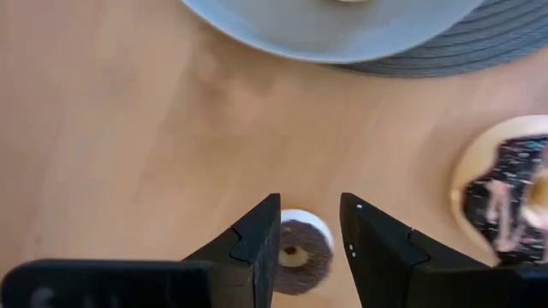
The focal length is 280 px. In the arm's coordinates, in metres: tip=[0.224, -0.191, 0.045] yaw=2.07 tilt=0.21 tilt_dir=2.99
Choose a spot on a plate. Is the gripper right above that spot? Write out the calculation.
Plate: at (344, 30)
Where the gripper would land: (282, 174)
Offset right in the picture ≈ 0.027 m
Offset up in the picture ≈ 0.075 m
Picture right, in the arm's axes = (cos(yaw), sin(yaw)) = (cos(2.07), sin(2.07)) = (-0.479, 0.878)
Picture up, in the arm's axes = (-sin(yaw), cos(yaw)) = (-0.878, -0.479)
Move = offset right · picture right + offset up · picture up = 0.027 · (-0.479, 0.878) + 0.075 · (-0.878, -0.479) = (-0.079, -0.012) m
Goal = tip + move = (0.224, -0.191) + (-0.079, -0.012) = (0.145, -0.203) m
Length of the move = √((-0.079)² + (-0.012)²) = 0.080 m
Lined up (within 0.02 m)? 0.080 ≥ 0.02, so no
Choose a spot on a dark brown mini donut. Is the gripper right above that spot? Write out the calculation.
Dark brown mini donut: at (298, 254)
Where the gripper would land: (282, 174)
Offset right in the picture ≈ 0.009 m
Offset up in the picture ≈ -0.050 m
Picture right, in the arm's axes = (cos(yaw), sin(yaw)) = (cos(2.07), sin(2.07)) = (-0.479, 0.878)
Picture up, in the arm's axes = (-sin(yaw), cos(yaw)) = (-0.878, -0.479)
Move = offset right · picture right + offset up · picture up = 0.009 · (-0.479, 0.878) + (-0.050) · (-0.878, -0.479) = (0.040, 0.032) m
Goal = tip + move = (0.224, -0.191) + (0.040, 0.032) = (0.264, -0.159) m
Length of the move = √(0.040² + 0.032²) = 0.051 m
Lined up (within 0.02 m)? 0.051 ≥ 0.02, so no
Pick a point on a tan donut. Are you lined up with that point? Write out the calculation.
Tan donut: at (507, 190)
Where the gripper would land: (282, 174)
Offset right in the picture ≈ 0.109 m
Offset up in the picture ≈ -0.003 m
Picture right, in the arm's axes = (cos(yaw), sin(yaw)) = (cos(2.07), sin(2.07)) = (-0.479, 0.878)
Picture up, in the arm's axes = (-sin(yaw), cos(yaw)) = (-0.878, -0.479)
Move = offset right · picture right + offset up · picture up = 0.109 · (-0.479, 0.878) + (-0.003) · (-0.878, -0.479) = (-0.050, 0.097) m
Goal = tip + move = (0.224, -0.191) + (-0.050, 0.097) = (0.174, -0.094) m
Length of the move = √((-0.050)² + 0.097²) = 0.109 m
Lined up (within 0.02 m)? 0.109 ≥ 0.02, so no
